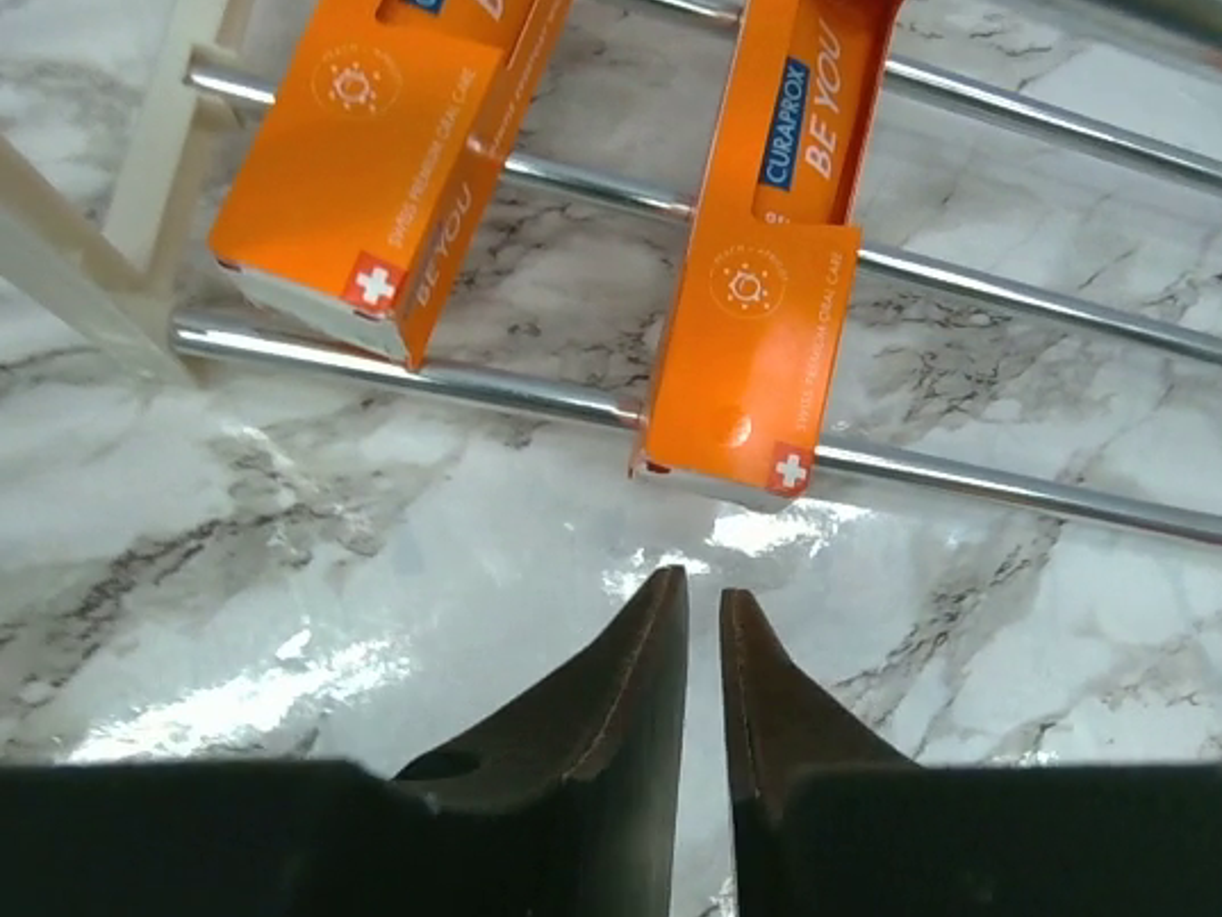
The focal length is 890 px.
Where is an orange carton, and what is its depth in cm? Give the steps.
Location: (372, 169)
Endpoints: (291, 66), (503, 156)
Size in the image = √((503 - 291)² + (156 - 66)²) = 230 px
Actual size ≈ 4.6 cm
Distance from the camera = focal length · actual size / size in the image = 890 · 4.6 / 230 = 17.8 cm
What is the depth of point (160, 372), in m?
0.206
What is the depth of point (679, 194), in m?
0.250
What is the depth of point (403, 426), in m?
0.227
